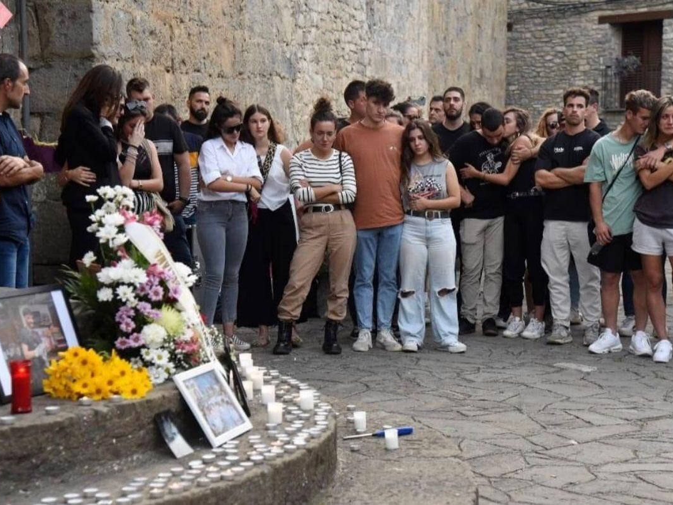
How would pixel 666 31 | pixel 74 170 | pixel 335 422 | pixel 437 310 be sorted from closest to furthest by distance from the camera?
pixel 335 422 < pixel 74 170 < pixel 437 310 < pixel 666 31

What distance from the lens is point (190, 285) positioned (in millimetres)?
4778

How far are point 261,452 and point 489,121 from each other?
17.2 feet

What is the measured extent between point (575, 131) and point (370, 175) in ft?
5.38

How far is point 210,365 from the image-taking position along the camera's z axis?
14.8 feet

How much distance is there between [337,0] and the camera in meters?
14.5

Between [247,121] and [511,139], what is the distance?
2.19m

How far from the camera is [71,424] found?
382 cm

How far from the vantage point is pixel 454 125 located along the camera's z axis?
9.94 metres

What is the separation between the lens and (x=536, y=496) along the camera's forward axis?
16.1ft

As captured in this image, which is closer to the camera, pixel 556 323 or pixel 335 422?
pixel 335 422

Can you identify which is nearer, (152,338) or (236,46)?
(152,338)

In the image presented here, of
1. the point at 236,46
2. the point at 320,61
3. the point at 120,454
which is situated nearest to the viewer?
the point at 120,454

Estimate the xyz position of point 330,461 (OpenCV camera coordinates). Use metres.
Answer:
(-0.02, 0.78, 4.43)

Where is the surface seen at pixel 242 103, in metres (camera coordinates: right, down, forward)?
(-0.92, -1.47, 11.64)

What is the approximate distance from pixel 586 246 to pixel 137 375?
17.1 feet

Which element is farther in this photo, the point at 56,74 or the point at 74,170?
the point at 56,74

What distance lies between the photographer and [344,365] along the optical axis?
779cm

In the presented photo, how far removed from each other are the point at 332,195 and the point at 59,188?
73.1 inches

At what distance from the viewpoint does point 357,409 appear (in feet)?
18.3

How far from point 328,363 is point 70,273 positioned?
131 inches

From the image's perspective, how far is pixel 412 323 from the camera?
8480 millimetres

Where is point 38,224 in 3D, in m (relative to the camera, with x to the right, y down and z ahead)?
(-2.06, -0.19, 8.16)
